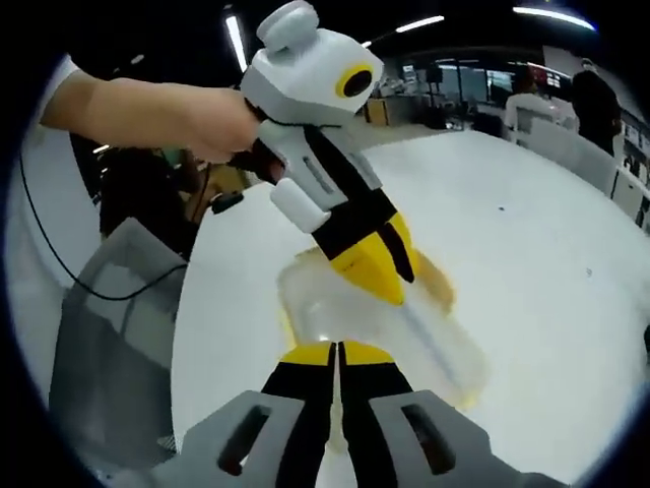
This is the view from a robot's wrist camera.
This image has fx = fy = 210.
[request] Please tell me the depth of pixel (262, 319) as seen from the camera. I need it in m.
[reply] 0.242
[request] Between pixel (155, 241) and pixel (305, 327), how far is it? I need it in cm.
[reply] 36.0
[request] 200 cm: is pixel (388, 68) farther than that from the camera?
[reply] yes
